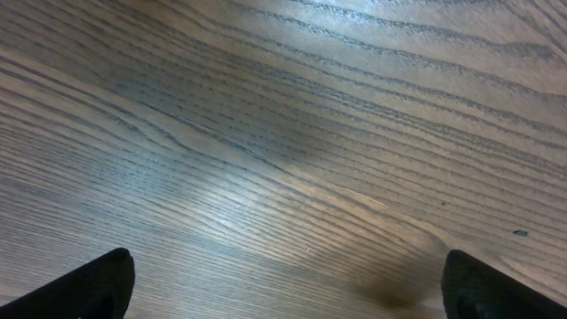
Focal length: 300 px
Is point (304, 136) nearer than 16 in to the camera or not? Yes.
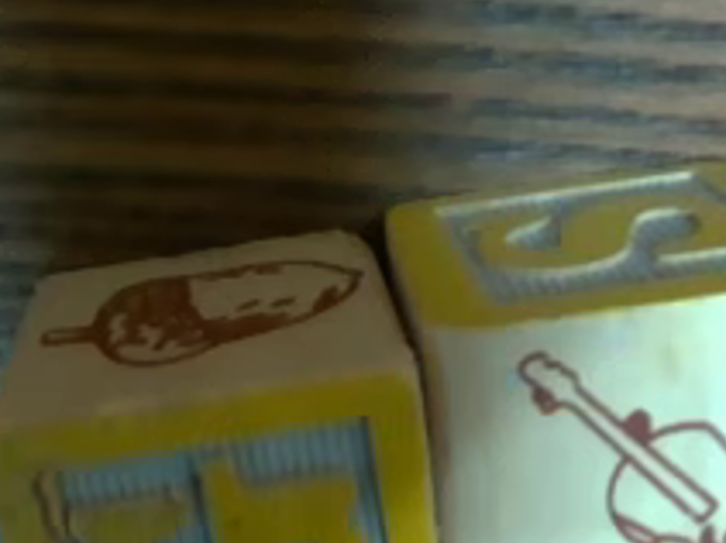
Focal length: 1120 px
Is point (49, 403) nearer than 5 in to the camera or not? Yes.
